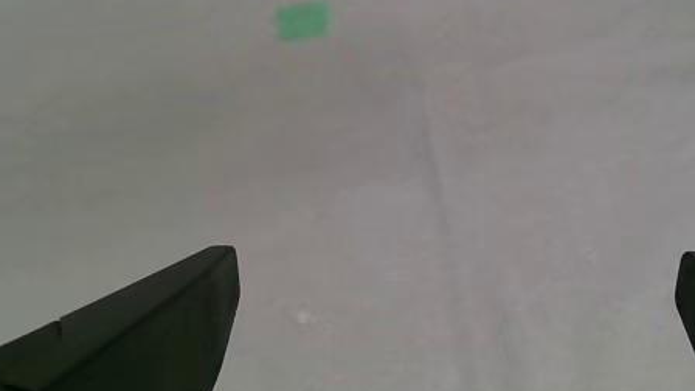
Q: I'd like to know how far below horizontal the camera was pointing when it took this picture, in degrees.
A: approx. 77°
